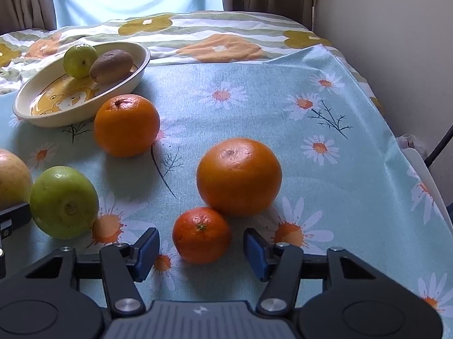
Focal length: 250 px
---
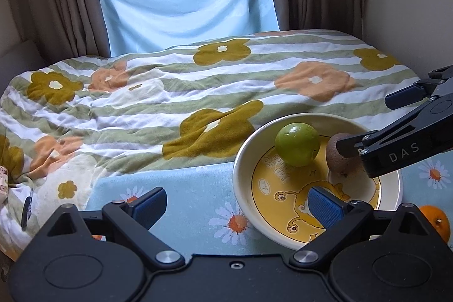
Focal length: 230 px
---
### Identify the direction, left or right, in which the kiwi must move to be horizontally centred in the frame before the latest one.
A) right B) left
A)

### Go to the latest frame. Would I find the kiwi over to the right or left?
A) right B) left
A)

